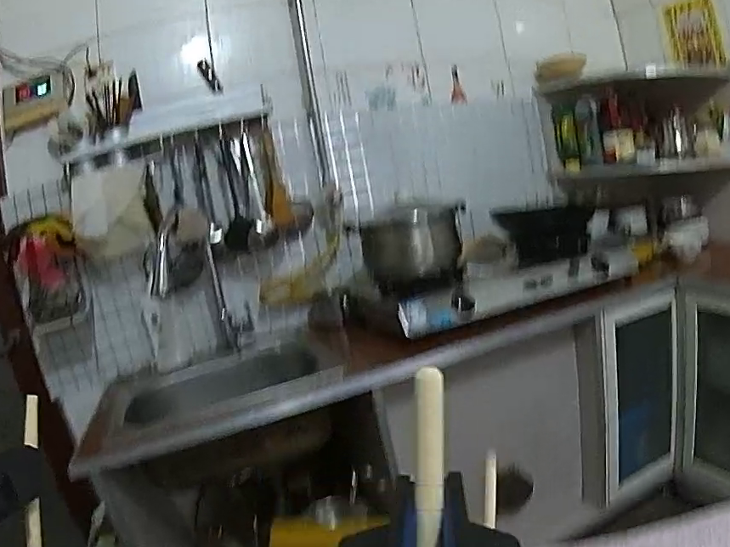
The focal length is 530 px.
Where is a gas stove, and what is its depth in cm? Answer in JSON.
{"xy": [482, 295], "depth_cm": 115.1}
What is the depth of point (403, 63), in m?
1.475
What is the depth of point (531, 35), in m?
1.641
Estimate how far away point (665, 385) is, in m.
1.411
